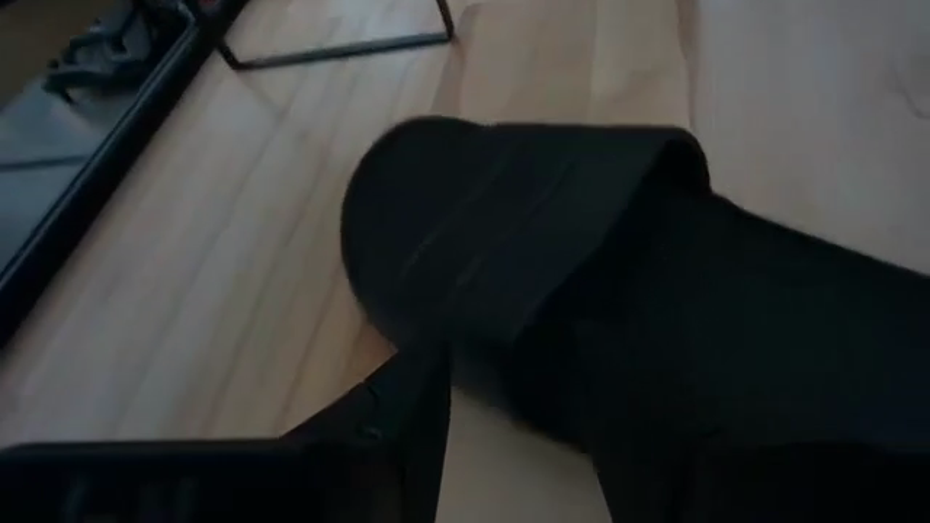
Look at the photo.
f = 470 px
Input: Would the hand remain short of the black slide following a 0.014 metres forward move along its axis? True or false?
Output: True
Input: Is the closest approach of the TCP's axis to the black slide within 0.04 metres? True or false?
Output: False
